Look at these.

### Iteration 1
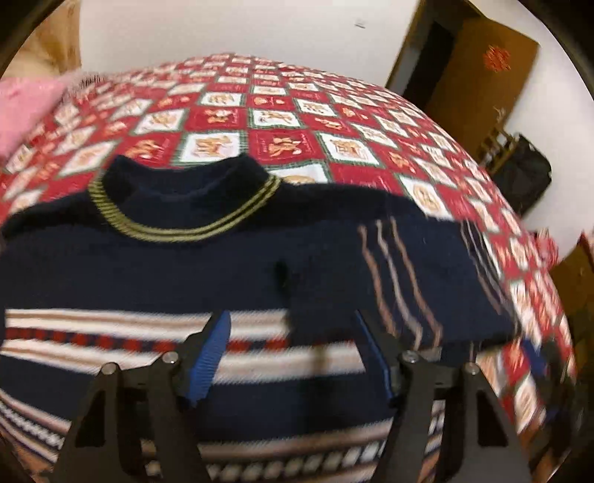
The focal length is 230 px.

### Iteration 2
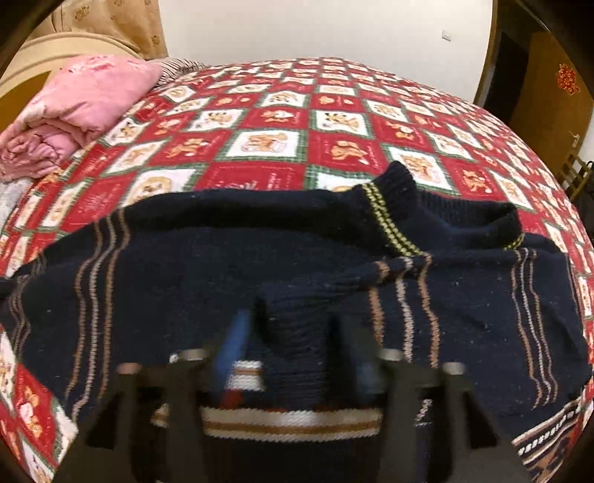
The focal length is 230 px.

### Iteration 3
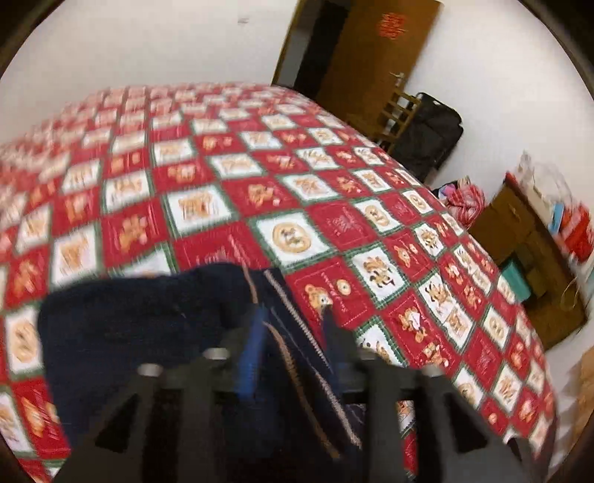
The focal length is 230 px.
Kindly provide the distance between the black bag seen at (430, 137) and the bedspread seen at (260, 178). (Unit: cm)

Roughly 178.1 cm in a straight line.

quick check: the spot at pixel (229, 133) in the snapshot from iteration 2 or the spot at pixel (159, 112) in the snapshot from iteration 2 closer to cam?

The spot at pixel (229, 133) in the snapshot from iteration 2, it seems.

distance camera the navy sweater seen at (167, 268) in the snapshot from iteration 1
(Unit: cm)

About 14.4 cm from the camera.

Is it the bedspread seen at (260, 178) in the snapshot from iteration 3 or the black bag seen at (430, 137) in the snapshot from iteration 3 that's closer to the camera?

I'd say the bedspread.

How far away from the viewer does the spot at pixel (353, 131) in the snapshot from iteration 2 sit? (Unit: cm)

Depth: 27.0 cm.

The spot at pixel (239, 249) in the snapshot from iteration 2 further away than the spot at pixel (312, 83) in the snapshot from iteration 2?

No.

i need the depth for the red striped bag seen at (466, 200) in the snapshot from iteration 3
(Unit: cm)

120.8 cm, roughly.

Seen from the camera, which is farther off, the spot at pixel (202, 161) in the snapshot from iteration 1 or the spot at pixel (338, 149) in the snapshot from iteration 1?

The farther one is the spot at pixel (338, 149) in the snapshot from iteration 1.

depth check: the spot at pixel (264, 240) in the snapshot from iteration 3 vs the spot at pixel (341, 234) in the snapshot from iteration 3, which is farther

That's the spot at pixel (341, 234) in the snapshot from iteration 3.

